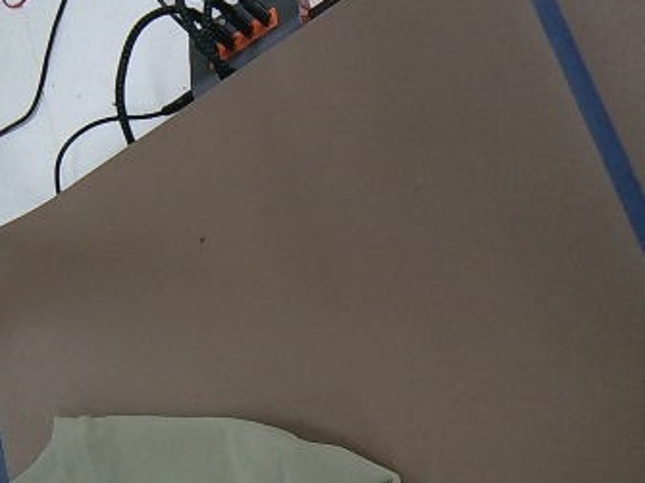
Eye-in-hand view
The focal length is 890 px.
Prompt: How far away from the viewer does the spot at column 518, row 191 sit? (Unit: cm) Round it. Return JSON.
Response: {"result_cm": 40}

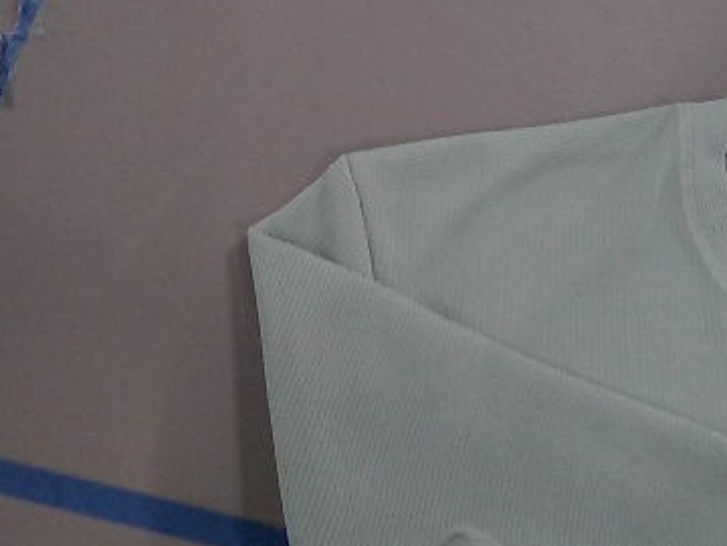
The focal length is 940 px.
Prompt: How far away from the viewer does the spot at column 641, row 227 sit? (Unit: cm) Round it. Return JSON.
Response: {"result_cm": 36}

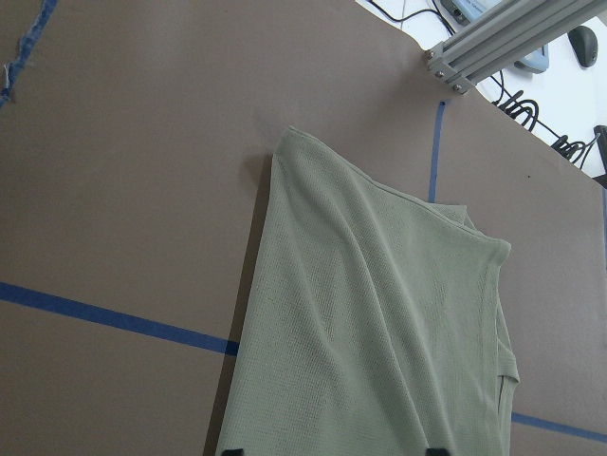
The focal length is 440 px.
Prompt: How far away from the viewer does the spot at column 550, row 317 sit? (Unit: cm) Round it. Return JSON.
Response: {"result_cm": 58}

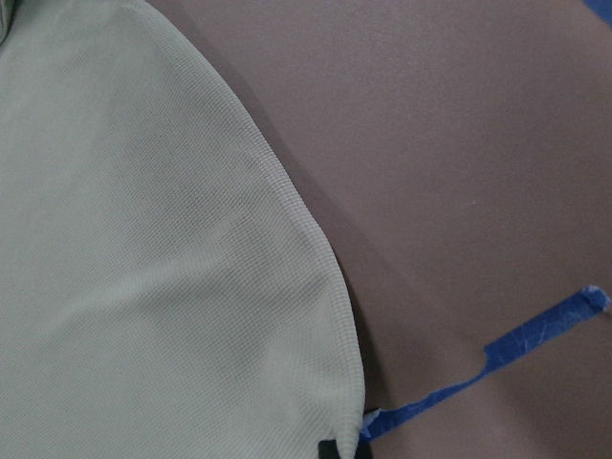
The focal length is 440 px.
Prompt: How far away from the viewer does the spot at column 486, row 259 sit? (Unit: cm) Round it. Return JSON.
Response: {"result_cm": 19}

